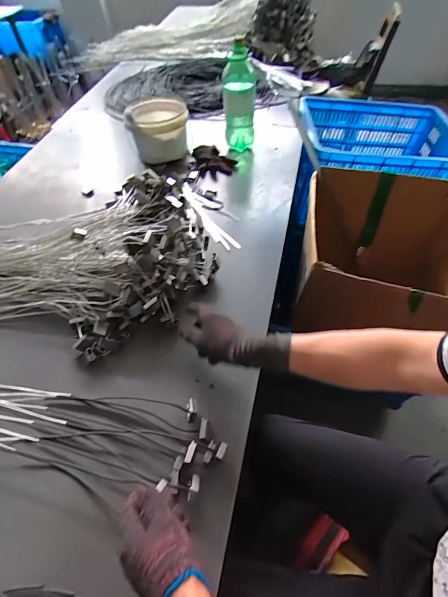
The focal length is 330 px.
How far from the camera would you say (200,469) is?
55.6 cm

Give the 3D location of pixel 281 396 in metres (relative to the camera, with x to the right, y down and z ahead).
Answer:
(0.169, 0.289, 0.959)

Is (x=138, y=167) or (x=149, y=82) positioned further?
(x=149, y=82)

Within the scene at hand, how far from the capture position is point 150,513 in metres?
0.415

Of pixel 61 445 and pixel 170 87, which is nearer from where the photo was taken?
pixel 61 445

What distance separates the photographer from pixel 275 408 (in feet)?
3.178

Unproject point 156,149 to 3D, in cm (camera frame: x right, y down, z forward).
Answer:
(-24.0, -53.2, 116.2)

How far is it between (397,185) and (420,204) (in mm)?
135

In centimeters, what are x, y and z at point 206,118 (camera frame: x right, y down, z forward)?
(-7.9, -83.0, 150.3)

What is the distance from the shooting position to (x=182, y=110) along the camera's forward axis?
4.004ft

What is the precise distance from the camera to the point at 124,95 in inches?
64.81

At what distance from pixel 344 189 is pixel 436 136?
72.0cm

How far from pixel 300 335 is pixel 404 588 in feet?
1.121

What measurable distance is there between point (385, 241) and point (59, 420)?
1.203m

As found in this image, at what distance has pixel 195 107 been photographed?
1532 mm

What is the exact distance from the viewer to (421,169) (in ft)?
3.966

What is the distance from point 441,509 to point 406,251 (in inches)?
40.60

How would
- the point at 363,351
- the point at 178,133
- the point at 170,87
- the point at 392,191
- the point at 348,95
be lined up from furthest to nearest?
the point at 348,95 → the point at 170,87 → the point at 178,133 → the point at 392,191 → the point at 363,351

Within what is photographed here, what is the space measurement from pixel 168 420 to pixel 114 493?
13.8 cm

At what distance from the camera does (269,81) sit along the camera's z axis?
6.088ft

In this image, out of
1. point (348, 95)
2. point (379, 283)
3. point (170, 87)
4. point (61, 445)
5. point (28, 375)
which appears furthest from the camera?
point (348, 95)

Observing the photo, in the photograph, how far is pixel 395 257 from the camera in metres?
1.293

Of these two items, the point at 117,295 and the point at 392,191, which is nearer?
the point at 117,295
